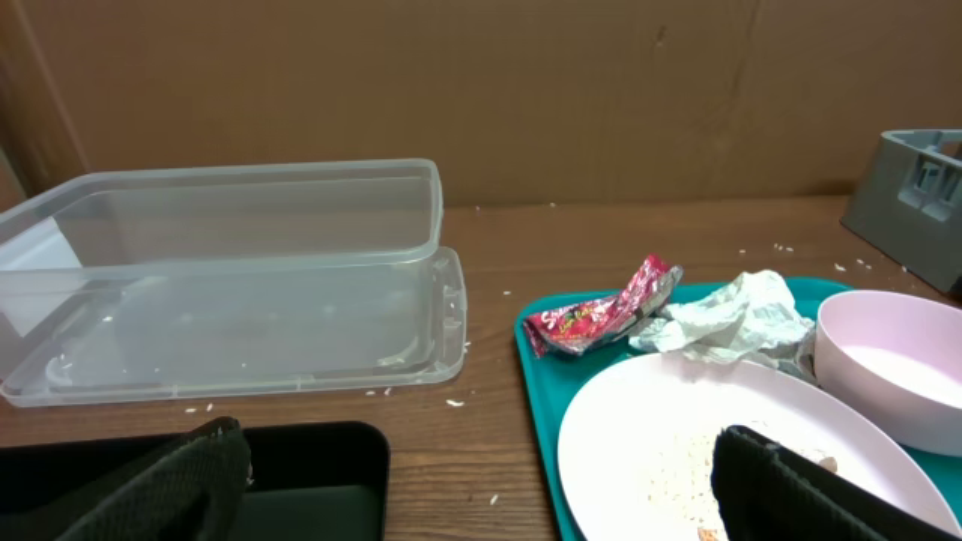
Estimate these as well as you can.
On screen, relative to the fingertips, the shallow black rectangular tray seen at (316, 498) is lower.
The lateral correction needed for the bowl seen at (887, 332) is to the right.
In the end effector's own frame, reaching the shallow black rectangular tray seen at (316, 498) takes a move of 4 inches to the left, 6 inches down and 4 inches forward.
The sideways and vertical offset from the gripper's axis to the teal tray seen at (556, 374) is 2 inches to the right and 6 inches down.
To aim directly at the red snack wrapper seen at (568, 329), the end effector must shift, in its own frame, down.
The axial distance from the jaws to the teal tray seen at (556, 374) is 8 inches.
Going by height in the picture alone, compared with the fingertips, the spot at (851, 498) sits lower.
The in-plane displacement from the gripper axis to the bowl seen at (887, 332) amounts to 11 inches to the right and 5 inches down.
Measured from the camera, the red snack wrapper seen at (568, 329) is 14 inches away.
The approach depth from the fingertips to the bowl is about 9 inches.
